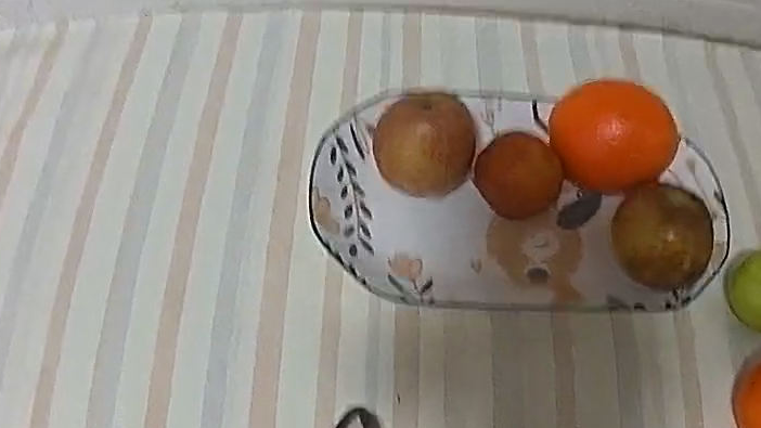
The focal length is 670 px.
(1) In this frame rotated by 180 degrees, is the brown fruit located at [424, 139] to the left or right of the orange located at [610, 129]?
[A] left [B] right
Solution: [B]
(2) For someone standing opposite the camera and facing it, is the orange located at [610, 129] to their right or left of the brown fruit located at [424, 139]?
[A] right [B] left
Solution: [B]
